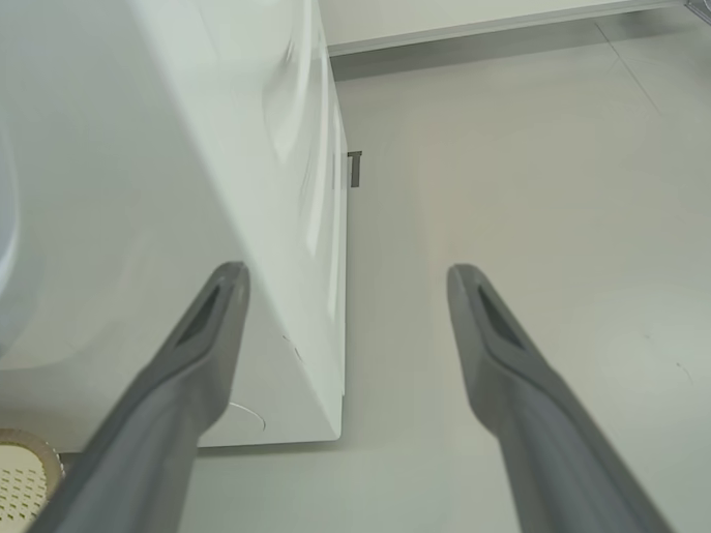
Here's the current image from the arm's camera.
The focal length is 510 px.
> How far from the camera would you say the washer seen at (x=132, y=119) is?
Roughly 18.3 cm from the viewpoint.
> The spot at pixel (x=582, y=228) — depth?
I'd say 57.3 cm.
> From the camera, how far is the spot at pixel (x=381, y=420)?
Maybe 46.2 cm.
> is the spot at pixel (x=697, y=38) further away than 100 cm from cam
No
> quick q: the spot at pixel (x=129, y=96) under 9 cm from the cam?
No
